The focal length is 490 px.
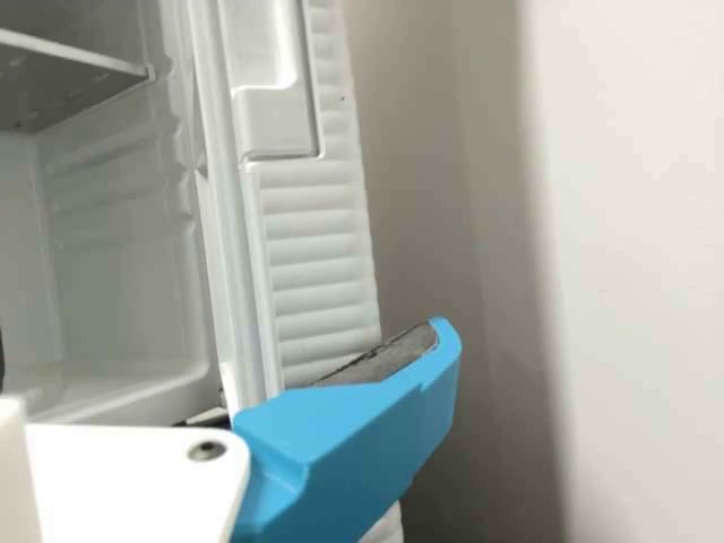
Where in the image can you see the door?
(312, 260)

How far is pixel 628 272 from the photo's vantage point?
0.502ft

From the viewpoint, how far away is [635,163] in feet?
0.48

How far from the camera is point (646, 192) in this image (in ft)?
0.48

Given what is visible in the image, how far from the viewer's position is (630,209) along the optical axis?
15.0cm

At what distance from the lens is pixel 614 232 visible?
0.15m
